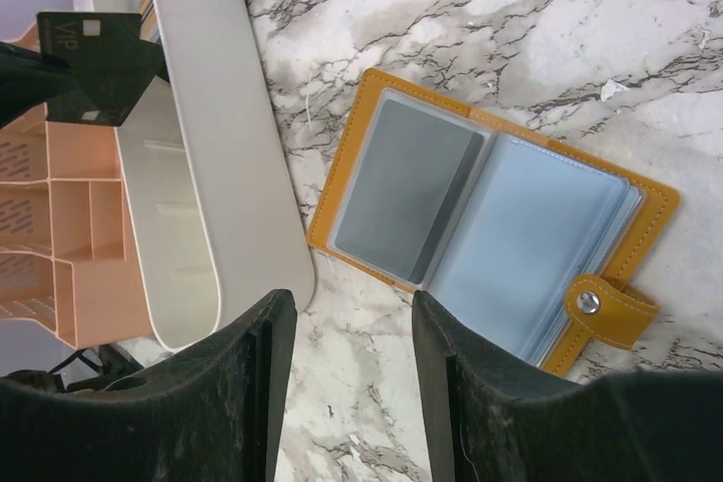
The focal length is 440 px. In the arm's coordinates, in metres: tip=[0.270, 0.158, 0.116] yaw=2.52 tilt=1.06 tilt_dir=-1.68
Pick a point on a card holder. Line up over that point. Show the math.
Card holder: pixel (482, 211)
Spot straight below the gripper: (487, 278)
Gap right in the image ≈ -0.001 m
Gap up in the image ≈ 0.035 m
Image right, in the arm's axes = (cos(yaw), sin(yaw)) = (cos(2.52), sin(2.52)) = (-0.813, 0.582)
Image up, in the arm's axes = (-sin(yaw), cos(yaw)) = (-0.582, -0.813)
Move = gap right × image right + gap up × image up = -0.001 × (-0.813, 0.582) + 0.035 × (-0.582, -0.813) = (-0.020, -0.029) m
Goal = tip + move = (0.270, 0.158) + (-0.020, -0.029) = (0.250, 0.129) m
Distance to move = √((-0.020)² + (-0.029)²) = 0.035 m
Lined up before moving (within 0.02 m)? 0.035 ≥ 0.02, so no
